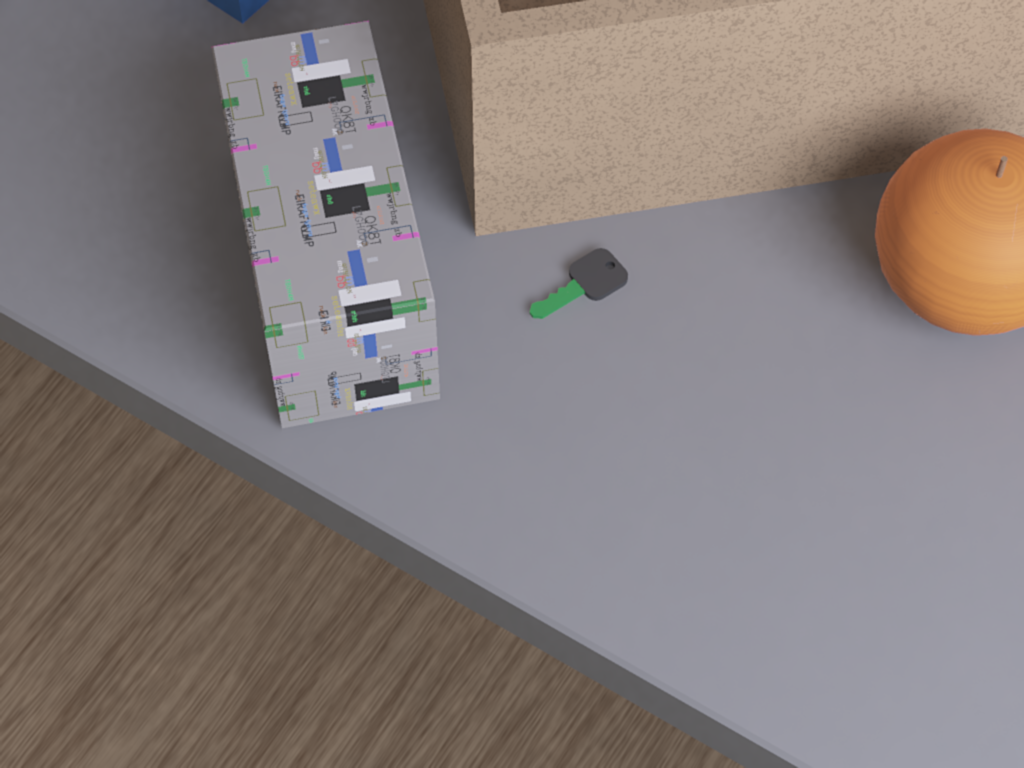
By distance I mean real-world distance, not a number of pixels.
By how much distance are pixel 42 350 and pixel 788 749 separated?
0.34 meters

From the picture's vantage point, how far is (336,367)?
806mm

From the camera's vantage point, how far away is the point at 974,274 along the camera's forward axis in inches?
31.67

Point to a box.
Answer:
(328, 224)

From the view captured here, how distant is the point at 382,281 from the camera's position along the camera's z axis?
2.576 ft

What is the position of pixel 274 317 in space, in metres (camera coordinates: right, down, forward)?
(-0.086, -0.024, 0.777)

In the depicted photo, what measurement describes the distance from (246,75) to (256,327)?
10.1 centimetres

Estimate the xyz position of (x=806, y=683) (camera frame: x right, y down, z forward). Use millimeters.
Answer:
(107, 109, 781)

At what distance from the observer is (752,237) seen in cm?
88.3

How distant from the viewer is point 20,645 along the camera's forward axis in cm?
149.1

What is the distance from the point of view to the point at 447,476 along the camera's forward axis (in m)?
0.82

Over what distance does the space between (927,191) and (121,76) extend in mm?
351

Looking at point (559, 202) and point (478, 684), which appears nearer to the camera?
point (559, 202)

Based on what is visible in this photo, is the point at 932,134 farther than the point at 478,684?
No

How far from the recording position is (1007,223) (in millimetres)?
800

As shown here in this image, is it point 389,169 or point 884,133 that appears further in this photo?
point 884,133

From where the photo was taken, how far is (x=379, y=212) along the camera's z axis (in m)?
0.80

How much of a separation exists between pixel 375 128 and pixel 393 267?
0.213ft
